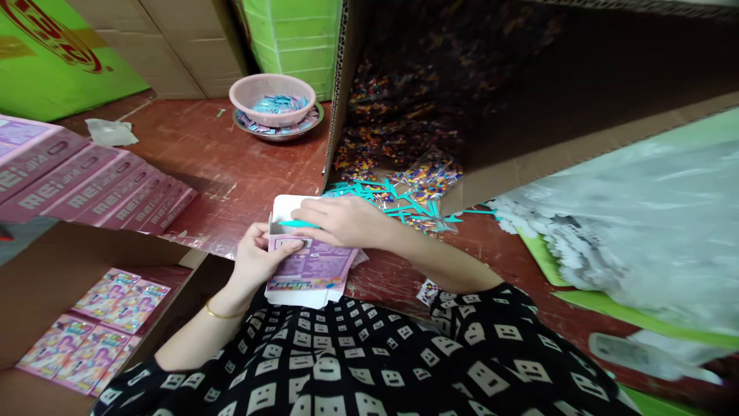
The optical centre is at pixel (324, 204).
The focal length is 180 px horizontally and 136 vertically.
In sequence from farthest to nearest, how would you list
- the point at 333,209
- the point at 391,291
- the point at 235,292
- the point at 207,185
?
1. the point at 207,185
2. the point at 391,291
3. the point at 235,292
4. the point at 333,209

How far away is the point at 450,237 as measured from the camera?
493mm

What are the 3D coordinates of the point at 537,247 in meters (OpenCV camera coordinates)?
(0.541, 0.145, 0.459)

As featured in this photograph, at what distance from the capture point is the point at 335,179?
0.540 meters

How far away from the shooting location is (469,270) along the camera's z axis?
233 millimetres

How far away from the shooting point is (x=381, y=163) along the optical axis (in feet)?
1.943

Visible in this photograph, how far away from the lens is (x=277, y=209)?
252 mm

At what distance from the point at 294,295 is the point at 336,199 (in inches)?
12.81

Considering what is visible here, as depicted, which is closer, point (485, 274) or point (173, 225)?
point (485, 274)

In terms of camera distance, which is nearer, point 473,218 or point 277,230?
point 277,230

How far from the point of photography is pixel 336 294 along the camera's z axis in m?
0.389

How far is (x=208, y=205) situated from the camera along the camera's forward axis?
20.24 inches

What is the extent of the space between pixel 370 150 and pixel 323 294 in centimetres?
55.3

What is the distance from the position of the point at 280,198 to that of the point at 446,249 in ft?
0.749

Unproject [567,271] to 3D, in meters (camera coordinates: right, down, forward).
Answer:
(0.535, 0.194, 0.399)

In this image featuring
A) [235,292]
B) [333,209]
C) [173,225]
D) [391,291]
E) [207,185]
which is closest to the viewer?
[333,209]

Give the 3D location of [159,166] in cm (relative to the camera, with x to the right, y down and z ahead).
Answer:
(-53.1, -16.7, 58.5)

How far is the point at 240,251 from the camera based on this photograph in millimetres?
238

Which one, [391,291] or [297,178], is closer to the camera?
[391,291]

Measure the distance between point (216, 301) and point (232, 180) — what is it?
449 millimetres

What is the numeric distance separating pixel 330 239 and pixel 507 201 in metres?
0.598

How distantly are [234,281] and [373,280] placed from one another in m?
0.320

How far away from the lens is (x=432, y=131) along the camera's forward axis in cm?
48.9
